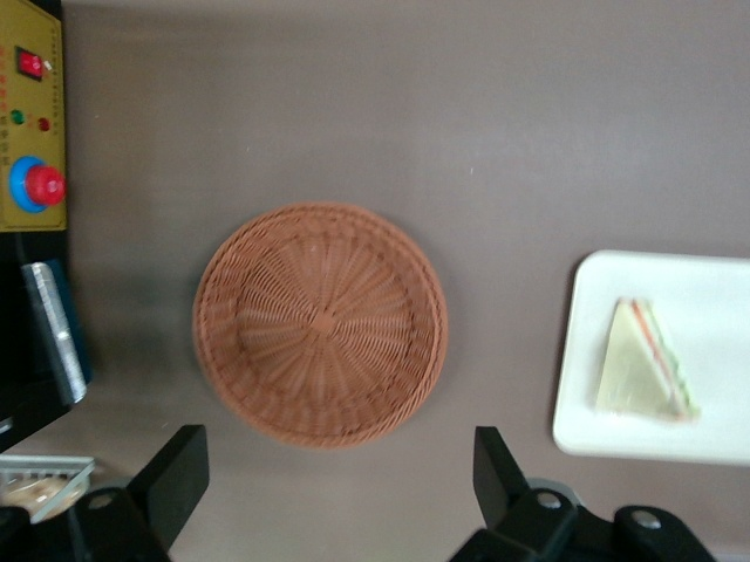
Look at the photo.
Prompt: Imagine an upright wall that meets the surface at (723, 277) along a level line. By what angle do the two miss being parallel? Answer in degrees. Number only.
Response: 90

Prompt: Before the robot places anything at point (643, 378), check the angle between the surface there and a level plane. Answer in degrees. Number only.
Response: 0

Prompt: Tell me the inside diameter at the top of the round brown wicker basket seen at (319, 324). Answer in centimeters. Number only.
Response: 27

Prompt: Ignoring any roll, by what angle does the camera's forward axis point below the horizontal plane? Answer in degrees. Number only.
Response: 80

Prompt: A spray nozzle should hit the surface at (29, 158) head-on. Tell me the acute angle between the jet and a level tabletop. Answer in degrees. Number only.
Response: 0

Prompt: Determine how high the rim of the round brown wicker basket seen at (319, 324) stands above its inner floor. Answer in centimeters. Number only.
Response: 5

